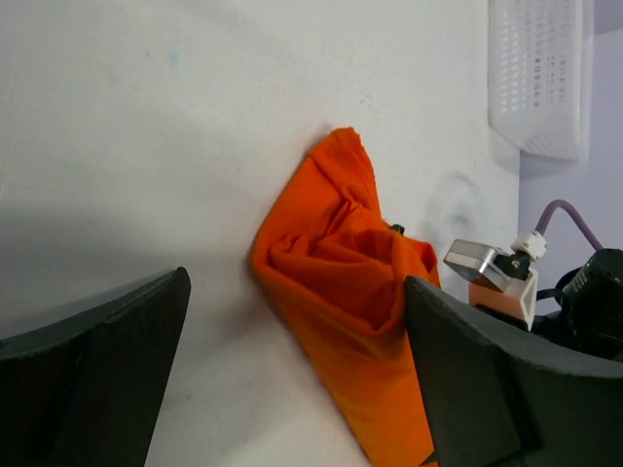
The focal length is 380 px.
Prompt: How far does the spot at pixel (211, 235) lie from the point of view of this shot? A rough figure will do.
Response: About 17 centimetres

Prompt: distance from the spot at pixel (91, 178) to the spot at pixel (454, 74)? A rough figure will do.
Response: About 39 centimetres

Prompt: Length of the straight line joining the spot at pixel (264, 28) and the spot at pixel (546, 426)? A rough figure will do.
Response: About 20 centimetres

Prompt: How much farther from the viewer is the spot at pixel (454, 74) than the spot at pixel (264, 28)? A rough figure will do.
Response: About 22 centimetres

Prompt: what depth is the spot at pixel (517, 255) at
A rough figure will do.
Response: About 28 centimetres

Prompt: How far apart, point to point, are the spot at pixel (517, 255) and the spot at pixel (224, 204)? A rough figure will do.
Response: About 23 centimetres

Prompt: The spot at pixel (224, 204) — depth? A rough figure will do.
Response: About 17 centimetres

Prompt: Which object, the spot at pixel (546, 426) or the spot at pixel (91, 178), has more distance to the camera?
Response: The spot at pixel (91, 178)

